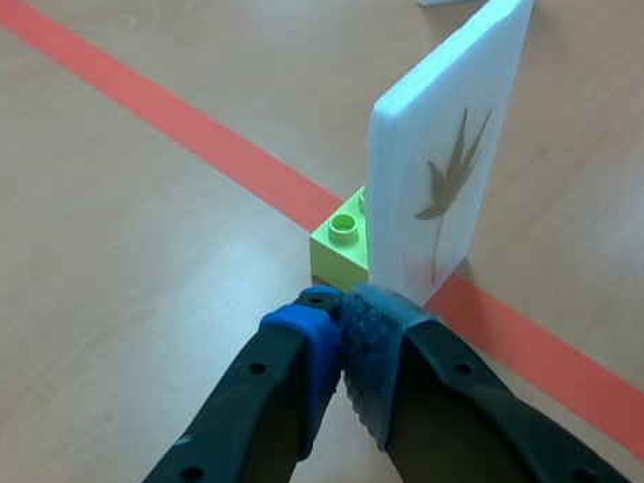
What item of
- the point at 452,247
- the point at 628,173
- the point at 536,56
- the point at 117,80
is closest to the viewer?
the point at 452,247

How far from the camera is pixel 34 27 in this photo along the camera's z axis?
0.271 meters

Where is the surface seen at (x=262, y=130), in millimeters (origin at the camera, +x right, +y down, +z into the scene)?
(-25, -45, 228)

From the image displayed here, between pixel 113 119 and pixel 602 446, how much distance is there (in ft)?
0.700

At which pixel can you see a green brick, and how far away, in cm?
(342, 240), 17.0 cm

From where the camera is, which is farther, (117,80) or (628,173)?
(117,80)

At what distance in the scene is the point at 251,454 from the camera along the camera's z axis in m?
0.071

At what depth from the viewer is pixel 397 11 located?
28.7 centimetres

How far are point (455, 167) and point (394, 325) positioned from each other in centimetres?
5.1

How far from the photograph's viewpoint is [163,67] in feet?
0.830

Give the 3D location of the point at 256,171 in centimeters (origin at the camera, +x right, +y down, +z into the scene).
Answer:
(-2.5, -2.7, 21.3)

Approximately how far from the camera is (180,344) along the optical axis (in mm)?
166

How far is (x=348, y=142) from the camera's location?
22.5 centimetres

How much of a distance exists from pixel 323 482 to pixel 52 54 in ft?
0.751

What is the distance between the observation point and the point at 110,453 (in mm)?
144

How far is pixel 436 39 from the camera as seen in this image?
0.273 m

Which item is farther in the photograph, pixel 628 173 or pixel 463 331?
pixel 628 173
